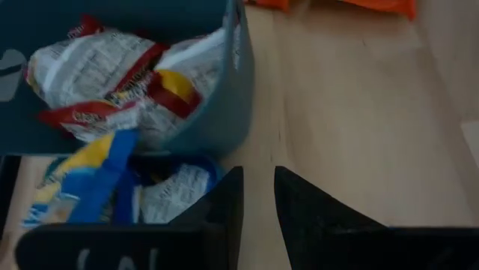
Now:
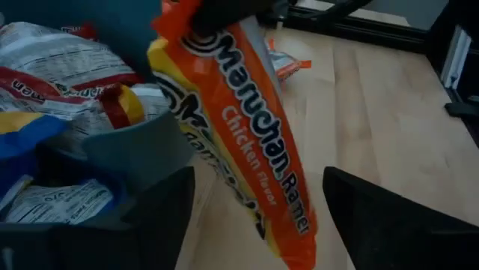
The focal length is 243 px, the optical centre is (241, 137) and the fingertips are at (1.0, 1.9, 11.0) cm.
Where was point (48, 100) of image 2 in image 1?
[108, 116]
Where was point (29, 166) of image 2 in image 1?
[133, 178]
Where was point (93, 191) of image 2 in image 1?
[190, 174]
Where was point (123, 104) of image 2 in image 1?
[169, 87]
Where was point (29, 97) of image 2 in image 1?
[94, 121]
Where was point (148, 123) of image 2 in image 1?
[211, 97]
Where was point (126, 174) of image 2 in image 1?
[207, 149]
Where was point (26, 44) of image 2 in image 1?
[57, 70]
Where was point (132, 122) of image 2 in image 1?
[188, 101]
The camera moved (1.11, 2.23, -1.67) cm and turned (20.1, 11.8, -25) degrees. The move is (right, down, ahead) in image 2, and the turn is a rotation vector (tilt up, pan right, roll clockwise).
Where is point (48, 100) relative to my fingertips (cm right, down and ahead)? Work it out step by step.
In image 1: (108, 116)
Lens distortion: small
With the camera's turn undone = (108, 116) rotated by (-20.1, -11.8, 25) degrees = (43, 129)
Disparity in y = 129 − 100 = 29 px
Pixels from centre = 129 − 137 = -8 px
Depth = (focal length × move down − pixels from centre × move ahead) / disparity = (243 × 2.23 − (-8) × (-1.67)) / 29 = (541.89 − 13.36) / 29 = 528.53 / 29 = 18.2 cm
Right of the camera = (x − centre x) × depth / focal length = (48 − 241) × 18.2 / 243 = -14.5 cm
Down from the camera = (y − centre y) × depth / focal length = (100 − 137) × 18.2 / 243 = -2.8 cm
Offset = (right, down, depth) − fingertips = (-14.5, -2.8, 18.2) − (1.0, 1.9, 11.0) = (-15.5, -4.7, 7.2) cm
Would closing now pinch that exact spot? no
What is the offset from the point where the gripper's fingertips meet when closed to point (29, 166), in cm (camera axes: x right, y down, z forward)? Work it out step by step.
In image 1: (133, 178)
Lens distortion: small
With the camera's turn undone = (133, 178) rotated by (-20.1, -11.8, 25) degrees = (21, 207)
Disparity in y = 207 − 166 = 41 px
Pixels from centre = 207 − 137 = 70 px
Depth = (focal length × move down − pixels from centre × move ahead) / disparity = (243 × 2.23 − 70 × (-1.67)) / 41 = (541.89 − (-116.9)) / 41 = 658.79 / 41 = 16.1 cm
Right of the camera ≈ -14.2 cm
Down from the camera ≈ 2.0 cm
Offset = (right, down, depth) − fingertips = (-14.2, 2.0, 16.1) − (1.0, 1.9, 11.0) = (-15.2, 0.1, 5.1) cm
Would closing now pinch that exact spot? no
